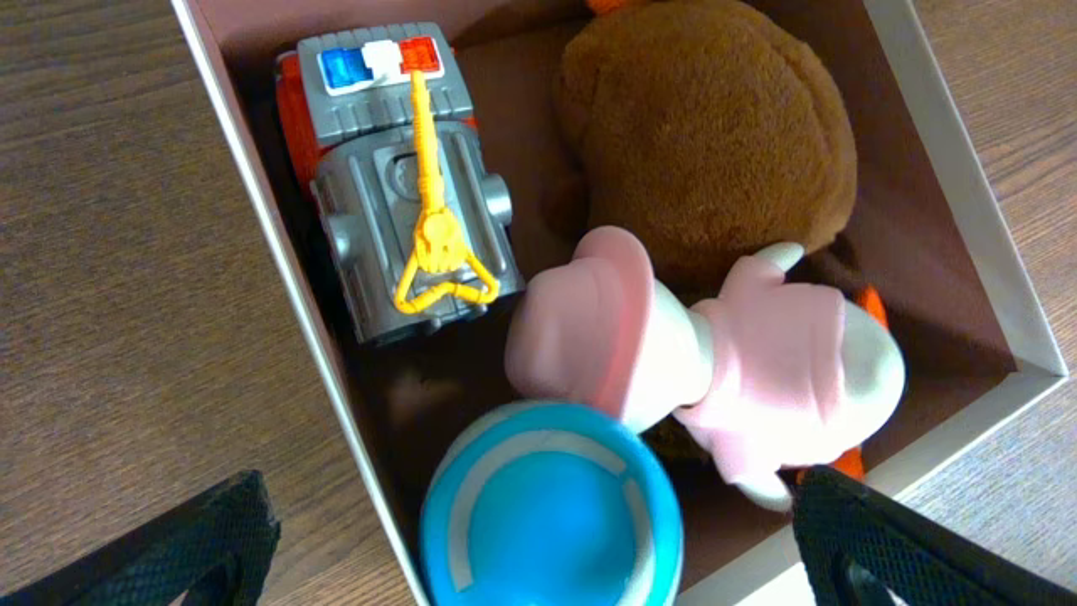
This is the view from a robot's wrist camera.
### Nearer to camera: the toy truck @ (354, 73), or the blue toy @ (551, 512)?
blue toy

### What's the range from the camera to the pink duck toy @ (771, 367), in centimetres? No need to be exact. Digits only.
15

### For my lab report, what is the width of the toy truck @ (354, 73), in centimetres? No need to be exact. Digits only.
5

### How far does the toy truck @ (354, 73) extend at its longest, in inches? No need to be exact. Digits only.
3

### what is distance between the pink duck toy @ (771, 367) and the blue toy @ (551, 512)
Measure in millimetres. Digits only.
73

